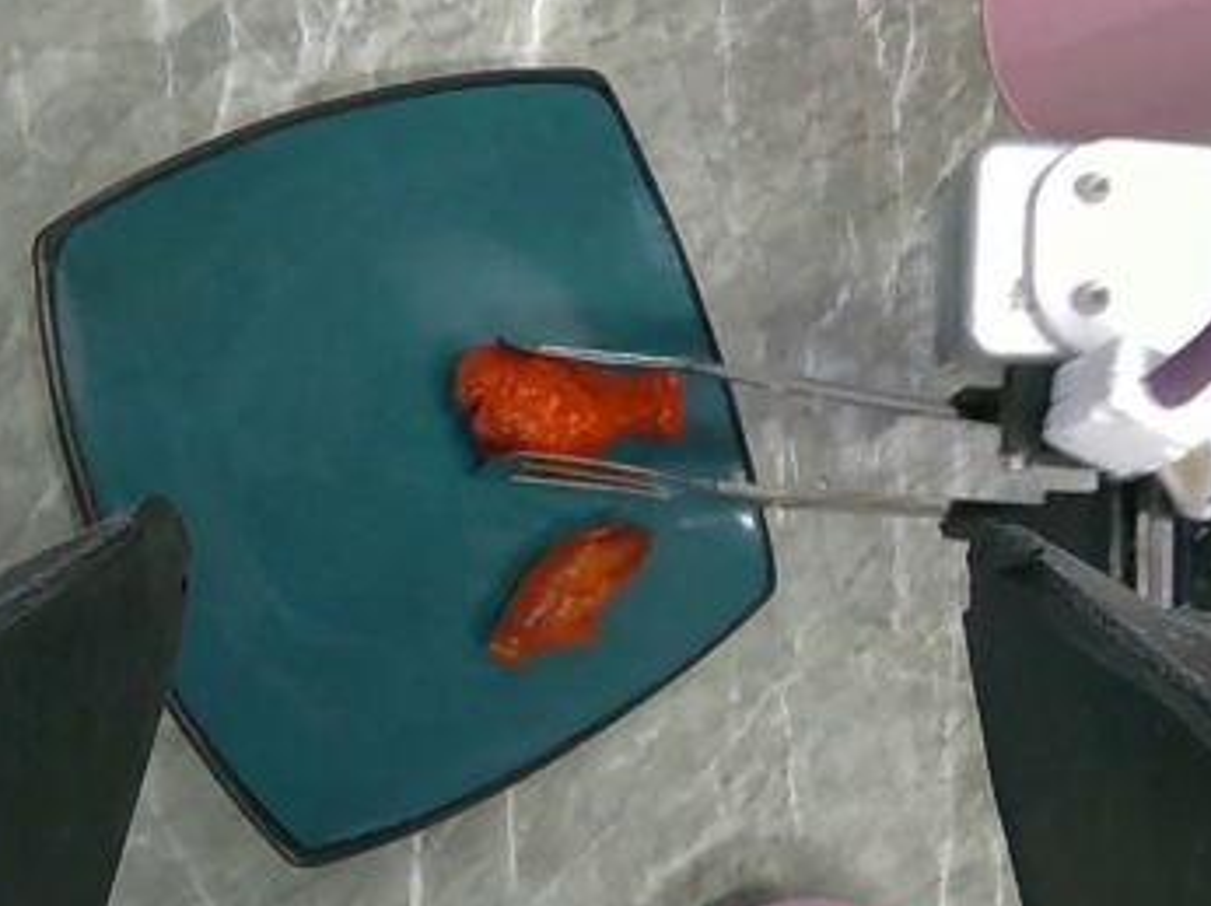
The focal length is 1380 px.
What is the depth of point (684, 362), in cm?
41.2
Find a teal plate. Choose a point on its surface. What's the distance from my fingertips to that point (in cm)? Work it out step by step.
Where the fingertips would meet: at (570, 549), depth ~ 14.9 cm
Teal plate: at (260, 309), depth ~ 34.6 cm
Forward = object depth - fingertip depth = 34.6 - 14.9 = 19.7 cm
Right of the fingertips ~ -8.6 cm
Down from the fingertips ~ -3.7 cm
Straight-line distance = sqrt(forward**2 + right**2 + down**2) = sqrt(19.7**2 + (-8.6)**2 + (-3.7)**2) = 21.8 cm
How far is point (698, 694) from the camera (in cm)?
43.0
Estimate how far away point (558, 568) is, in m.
0.38
